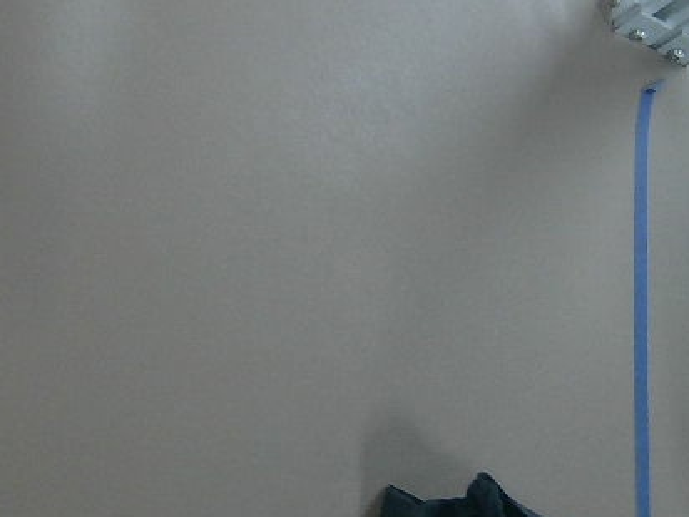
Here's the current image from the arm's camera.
Given 1000 mm, is the point at column 485, row 211 nearer the camera than that? True or false?
true
Which is the closer of the two, the point at column 368, row 275 or the point at column 659, row 280? Answer in a sentence.
Pretty sure it's the point at column 368, row 275.
Checking: how far is the point at column 363, row 437 from my camera right now? Tell me briefly.
Roughly 340 mm.
Which sits closer to the camera, the point at column 464, row 194 or the point at column 181, row 77, in this frame? Answer in a sentence.
That's the point at column 181, row 77.
Less than 200 mm between the lens and the point at column 418, row 414? True or false?
false
Please give distance of the point at column 363, row 437 from the point at column 418, row 414. Tell me briefly.
About 30 mm, straight-line.
What is the true 3D distance from the point at column 659, row 280 to the point at column 368, row 275? Tell me briefly.
Around 191 mm.
Calculate the distance from the point at column 485, row 211 to the point at column 464, row 194. Tell me briefly.
Around 15 mm.
